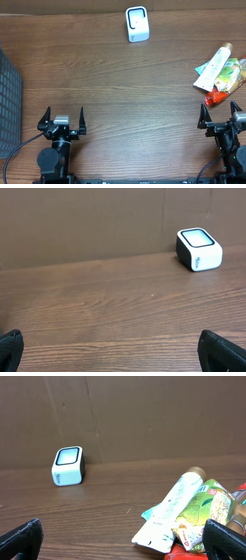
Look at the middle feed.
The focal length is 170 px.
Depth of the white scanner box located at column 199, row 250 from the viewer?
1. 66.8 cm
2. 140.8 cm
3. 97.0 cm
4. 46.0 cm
4.

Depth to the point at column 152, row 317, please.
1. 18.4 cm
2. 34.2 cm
2.

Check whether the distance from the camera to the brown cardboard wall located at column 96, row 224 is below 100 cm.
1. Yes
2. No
1.

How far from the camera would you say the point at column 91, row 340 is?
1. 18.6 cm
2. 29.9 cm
2.

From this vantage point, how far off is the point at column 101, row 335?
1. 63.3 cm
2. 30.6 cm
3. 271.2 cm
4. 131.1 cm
2.

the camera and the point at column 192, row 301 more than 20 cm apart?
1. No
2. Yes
2.

